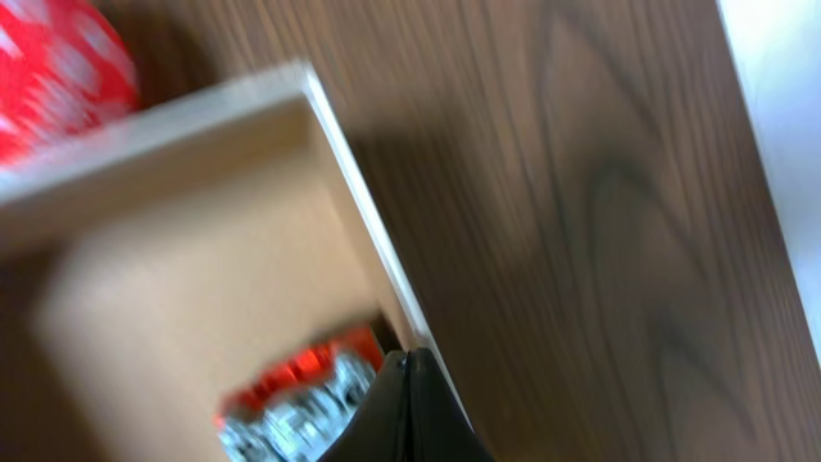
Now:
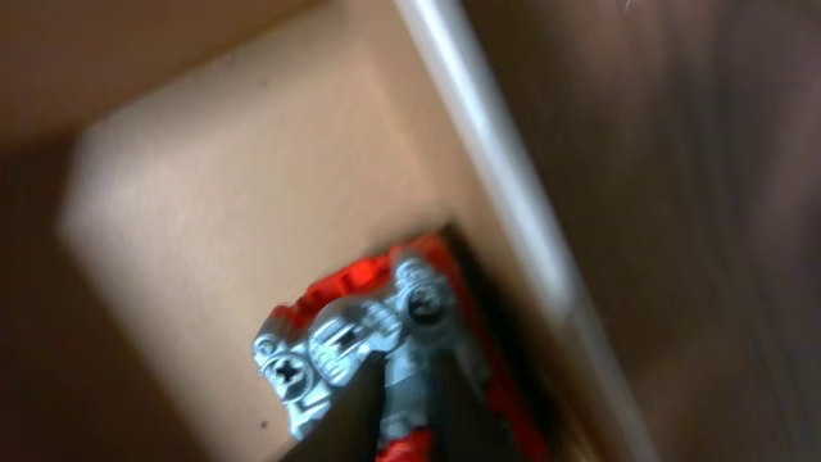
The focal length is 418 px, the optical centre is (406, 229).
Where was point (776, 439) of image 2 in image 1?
out of view
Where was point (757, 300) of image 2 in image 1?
[617, 389]
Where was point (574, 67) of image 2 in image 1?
[486, 209]
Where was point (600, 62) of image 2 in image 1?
[506, 207]
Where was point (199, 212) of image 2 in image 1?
[171, 311]
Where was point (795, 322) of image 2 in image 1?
[644, 405]
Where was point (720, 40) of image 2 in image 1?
[589, 197]
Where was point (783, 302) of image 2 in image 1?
[635, 390]
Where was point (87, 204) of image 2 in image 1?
[65, 301]
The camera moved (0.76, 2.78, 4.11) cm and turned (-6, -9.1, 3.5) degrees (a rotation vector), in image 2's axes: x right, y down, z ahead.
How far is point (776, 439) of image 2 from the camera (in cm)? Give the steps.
In image 1: out of view, so can't triangulate
Depth by eye ≈ 19.8 cm
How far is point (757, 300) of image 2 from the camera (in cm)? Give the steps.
In image 1: (617, 389)
Lens distortion: small
Without the rotation = (617, 389) rotated by (6, 9.1, -3.5) degrees = (708, 338)
Disparity in x = 708 − 757 = -49 px
Pixels from centre = 708 − 406 = 302 px
Depth = (focal length × move right − pixels from centre × move ahead) / disparity = (418 × 0.76 − 302 × 4.11) / (-49) = (317.68 − 1241.22) / (-49) = -923.54 / (-49) = 18.8 cm
